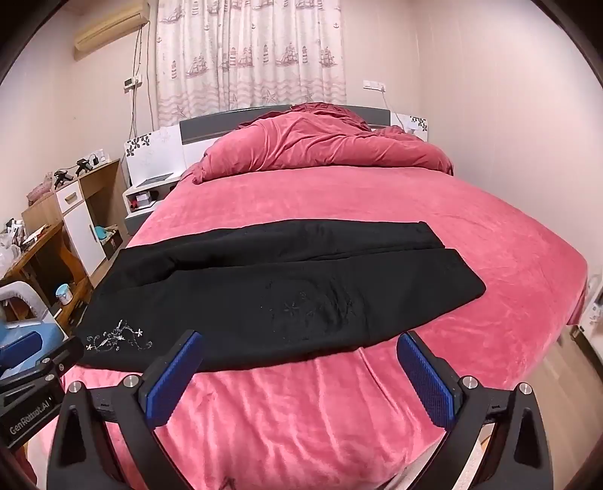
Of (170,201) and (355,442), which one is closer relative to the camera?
(355,442)

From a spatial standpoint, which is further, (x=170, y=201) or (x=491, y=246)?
(x=170, y=201)

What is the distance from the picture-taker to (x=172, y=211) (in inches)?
31.13

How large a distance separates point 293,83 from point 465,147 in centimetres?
160.9

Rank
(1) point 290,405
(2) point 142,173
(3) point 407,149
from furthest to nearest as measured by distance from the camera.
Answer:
(2) point 142,173 > (3) point 407,149 > (1) point 290,405

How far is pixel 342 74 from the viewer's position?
1539mm

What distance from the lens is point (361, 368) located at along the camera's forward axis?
27.4cm

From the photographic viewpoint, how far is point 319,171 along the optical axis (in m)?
1.097

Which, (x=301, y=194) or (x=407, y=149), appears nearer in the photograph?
(x=301, y=194)

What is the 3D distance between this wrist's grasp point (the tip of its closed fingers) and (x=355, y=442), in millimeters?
178

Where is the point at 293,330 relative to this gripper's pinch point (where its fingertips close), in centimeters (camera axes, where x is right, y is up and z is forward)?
(-0.9, -5.4, 17.6)

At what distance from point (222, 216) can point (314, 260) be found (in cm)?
39.6

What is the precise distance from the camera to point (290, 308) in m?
0.337

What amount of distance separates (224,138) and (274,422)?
1.361m

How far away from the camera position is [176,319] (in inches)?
12.75

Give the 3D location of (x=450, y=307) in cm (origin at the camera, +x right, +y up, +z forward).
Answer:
(26.1, -7.5, 33.5)

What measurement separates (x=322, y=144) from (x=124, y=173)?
1.857 m

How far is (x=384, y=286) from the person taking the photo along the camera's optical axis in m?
0.367

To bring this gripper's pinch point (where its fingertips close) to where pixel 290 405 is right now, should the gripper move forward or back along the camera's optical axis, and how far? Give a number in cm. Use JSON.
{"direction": "forward", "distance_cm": 11.4}

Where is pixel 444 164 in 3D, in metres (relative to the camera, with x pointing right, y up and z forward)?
(0.992, 0.678, 1.259)

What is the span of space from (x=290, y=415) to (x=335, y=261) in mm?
270

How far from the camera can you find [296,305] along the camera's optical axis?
1.119 ft

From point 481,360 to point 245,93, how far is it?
212.6cm

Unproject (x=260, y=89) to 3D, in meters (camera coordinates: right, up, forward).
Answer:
(-0.324, 1.454, 1.521)

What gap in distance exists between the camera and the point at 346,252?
44.1 centimetres

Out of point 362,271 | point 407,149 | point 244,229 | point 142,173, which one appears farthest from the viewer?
point 142,173

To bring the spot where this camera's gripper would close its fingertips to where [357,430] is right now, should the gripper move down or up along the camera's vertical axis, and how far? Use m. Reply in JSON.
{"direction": "down", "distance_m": 0.147}
